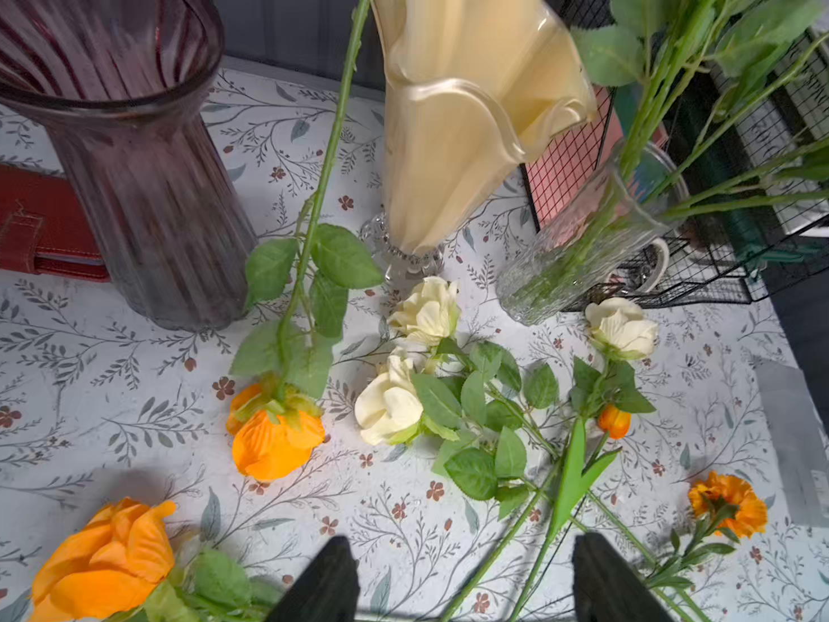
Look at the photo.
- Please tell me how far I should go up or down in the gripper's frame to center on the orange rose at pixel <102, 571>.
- 11.8 centimetres down
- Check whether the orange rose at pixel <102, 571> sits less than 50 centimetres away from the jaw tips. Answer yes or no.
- yes
